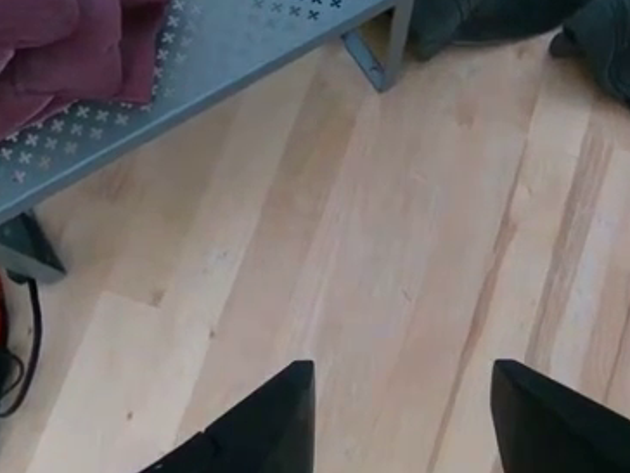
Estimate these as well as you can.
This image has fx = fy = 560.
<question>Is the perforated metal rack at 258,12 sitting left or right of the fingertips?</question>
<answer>Left</answer>
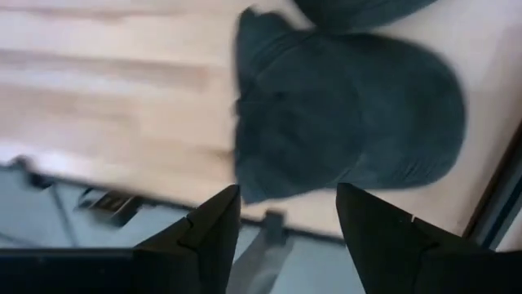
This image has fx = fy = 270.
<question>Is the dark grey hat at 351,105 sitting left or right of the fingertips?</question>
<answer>Right</answer>
